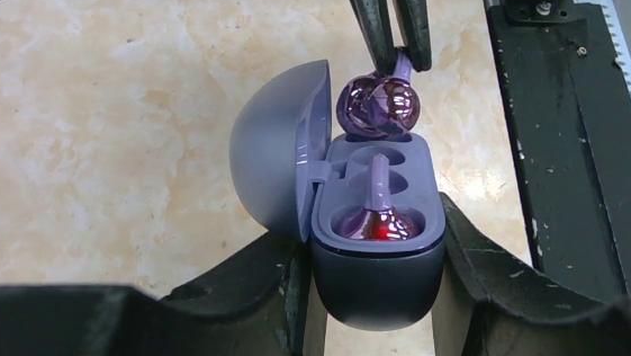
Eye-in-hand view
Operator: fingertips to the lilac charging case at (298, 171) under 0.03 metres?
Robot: No.
